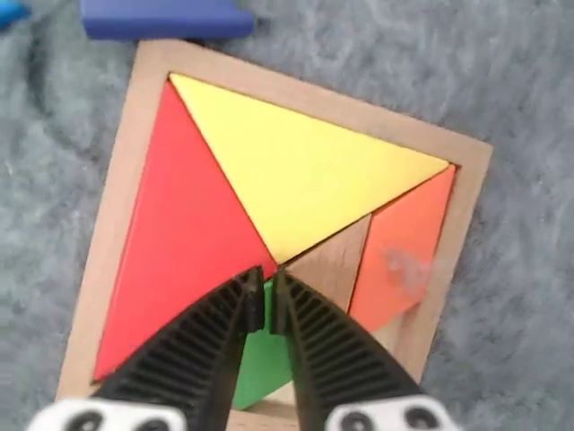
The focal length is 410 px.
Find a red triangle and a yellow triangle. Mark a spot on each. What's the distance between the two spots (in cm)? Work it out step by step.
Red triangle: at (192, 235), depth ≈ 13.9 cm
Yellow triangle: at (306, 175), depth ≈ 14.4 cm
Difference in the image plane ≈ 4.4 cm
Depth difference = 14.4 - 13.9 = 0.5 cm
Straight-line distance = √(difference in the image plane² + depth difference²) = √(4.4² + 0.5²) = 4.4 cm
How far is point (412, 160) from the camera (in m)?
0.15
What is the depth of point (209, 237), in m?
0.14
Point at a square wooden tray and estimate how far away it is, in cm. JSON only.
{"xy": [407, 337], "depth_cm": 15.9}
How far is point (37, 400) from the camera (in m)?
0.14
